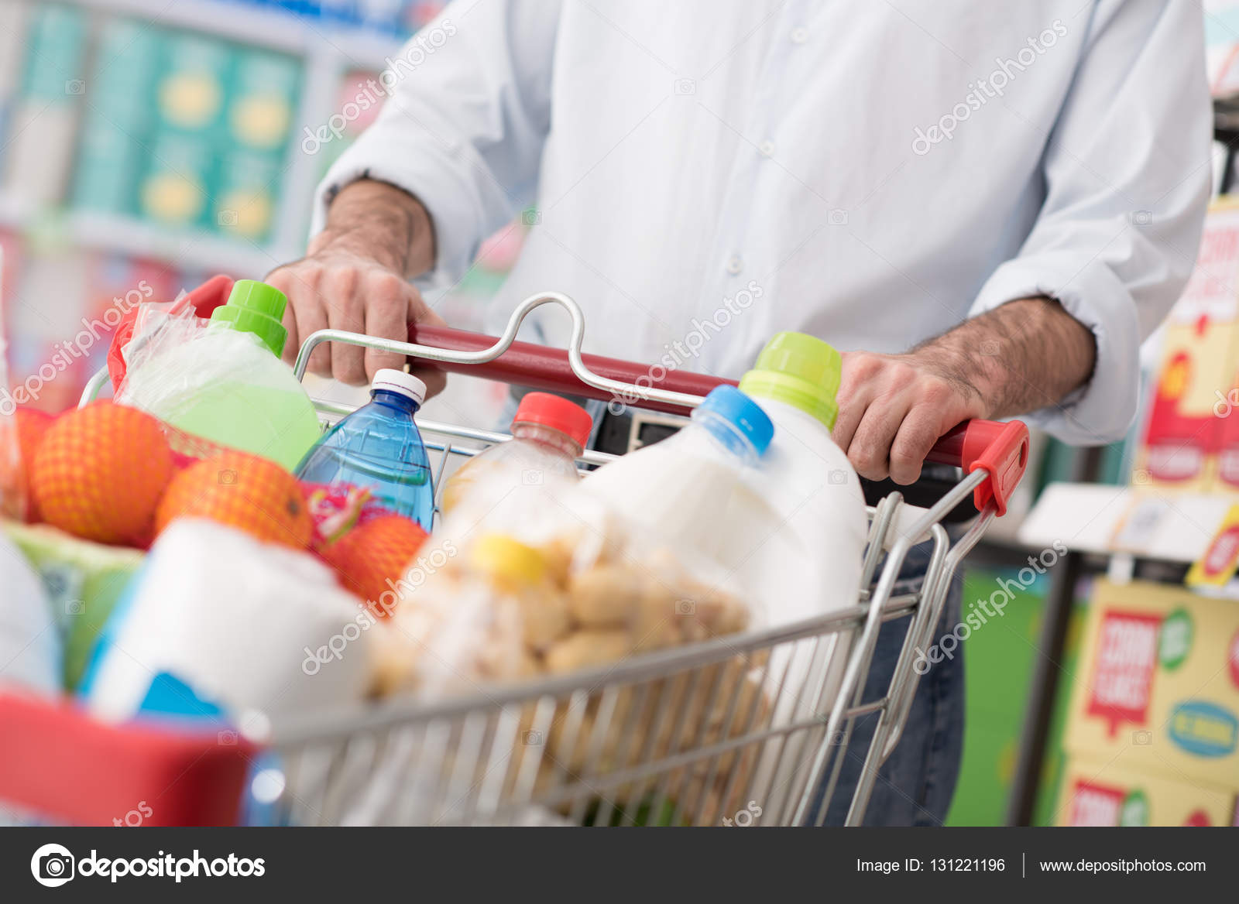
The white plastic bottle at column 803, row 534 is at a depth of 85 cm.
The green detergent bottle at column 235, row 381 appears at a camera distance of 99 cm.
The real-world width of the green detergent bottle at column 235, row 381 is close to 10 cm.
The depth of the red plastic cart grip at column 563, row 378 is 108 cm.
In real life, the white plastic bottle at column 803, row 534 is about 24 cm long.
